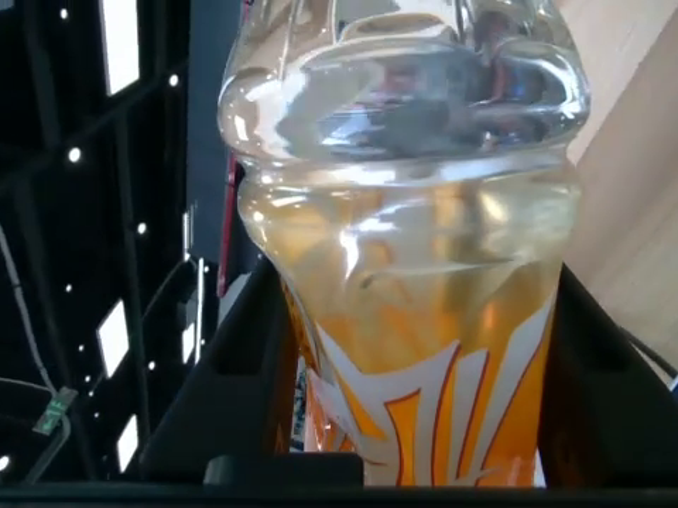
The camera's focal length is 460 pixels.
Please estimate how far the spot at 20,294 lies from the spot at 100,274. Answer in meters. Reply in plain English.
Straight line: 0.62 meters.
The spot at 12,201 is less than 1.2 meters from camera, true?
No.
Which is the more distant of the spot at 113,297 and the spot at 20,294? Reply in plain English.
That's the spot at 113,297.
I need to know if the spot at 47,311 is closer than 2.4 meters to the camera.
No.
